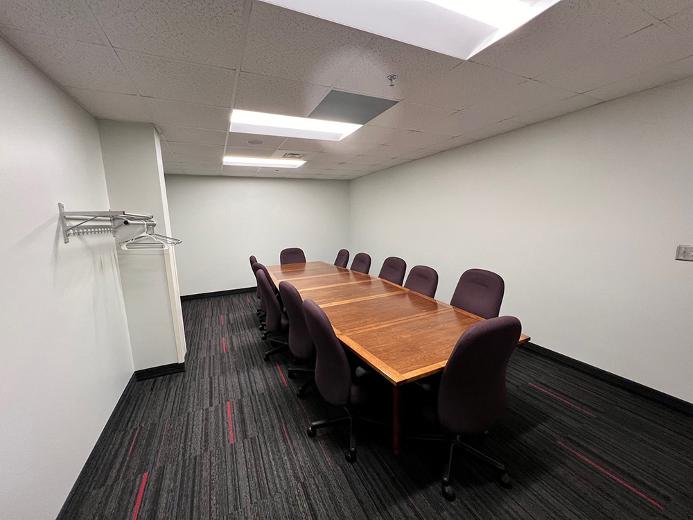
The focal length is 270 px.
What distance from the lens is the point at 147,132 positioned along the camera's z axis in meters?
2.46

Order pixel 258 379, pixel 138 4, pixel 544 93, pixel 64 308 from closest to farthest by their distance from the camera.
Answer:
pixel 138 4, pixel 64 308, pixel 544 93, pixel 258 379

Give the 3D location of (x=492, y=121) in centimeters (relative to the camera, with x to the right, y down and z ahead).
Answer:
(145, -137, 267)

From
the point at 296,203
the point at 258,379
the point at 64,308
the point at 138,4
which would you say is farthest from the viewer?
the point at 296,203

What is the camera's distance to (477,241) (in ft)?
11.6

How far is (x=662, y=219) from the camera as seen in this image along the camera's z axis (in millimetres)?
2062

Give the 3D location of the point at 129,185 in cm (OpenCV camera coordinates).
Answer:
(-198, -68, 245)

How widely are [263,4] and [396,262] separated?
112 inches

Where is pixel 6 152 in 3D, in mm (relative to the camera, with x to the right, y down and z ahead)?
(-1561, -495, 1236)

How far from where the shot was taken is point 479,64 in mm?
1630

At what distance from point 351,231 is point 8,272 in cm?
570

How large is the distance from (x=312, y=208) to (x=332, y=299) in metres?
3.81

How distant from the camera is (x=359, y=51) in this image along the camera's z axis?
1.47 m

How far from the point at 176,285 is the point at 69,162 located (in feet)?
4.92

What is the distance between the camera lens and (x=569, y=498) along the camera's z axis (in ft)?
4.74

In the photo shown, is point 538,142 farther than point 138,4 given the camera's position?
Yes

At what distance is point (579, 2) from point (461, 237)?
2.78m

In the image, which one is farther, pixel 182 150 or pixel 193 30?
pixel 182 150

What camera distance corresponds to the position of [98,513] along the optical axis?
4.67 ft

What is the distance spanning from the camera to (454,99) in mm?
2113

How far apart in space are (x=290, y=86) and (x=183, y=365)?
2809 millimetres

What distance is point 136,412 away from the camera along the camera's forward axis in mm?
2197

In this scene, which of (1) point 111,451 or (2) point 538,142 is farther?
(2) point 538,142
